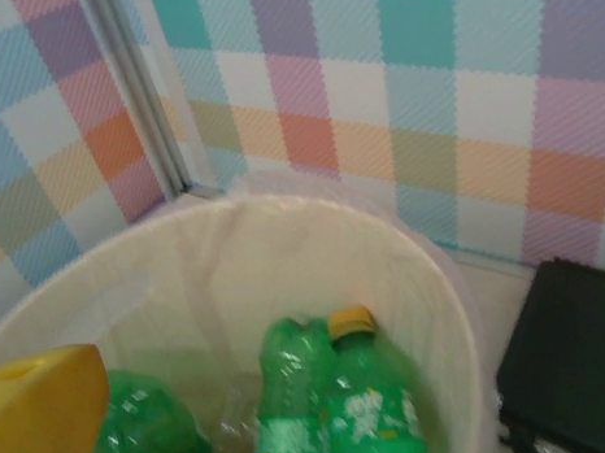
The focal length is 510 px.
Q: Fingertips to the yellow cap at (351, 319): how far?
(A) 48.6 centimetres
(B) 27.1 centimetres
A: B
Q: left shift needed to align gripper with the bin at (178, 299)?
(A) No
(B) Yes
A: B
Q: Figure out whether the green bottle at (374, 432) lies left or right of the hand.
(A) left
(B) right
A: B
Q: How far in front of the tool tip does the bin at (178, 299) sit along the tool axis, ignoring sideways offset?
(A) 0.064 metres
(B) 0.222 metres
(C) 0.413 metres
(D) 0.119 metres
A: B
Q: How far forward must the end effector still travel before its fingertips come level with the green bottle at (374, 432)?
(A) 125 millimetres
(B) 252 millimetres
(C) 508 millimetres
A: A
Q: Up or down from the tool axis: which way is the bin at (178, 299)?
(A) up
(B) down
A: B
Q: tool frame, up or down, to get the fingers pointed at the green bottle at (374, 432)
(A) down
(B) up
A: A
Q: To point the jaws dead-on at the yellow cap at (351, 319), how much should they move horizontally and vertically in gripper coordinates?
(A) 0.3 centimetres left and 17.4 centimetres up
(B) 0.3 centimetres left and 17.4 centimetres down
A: B
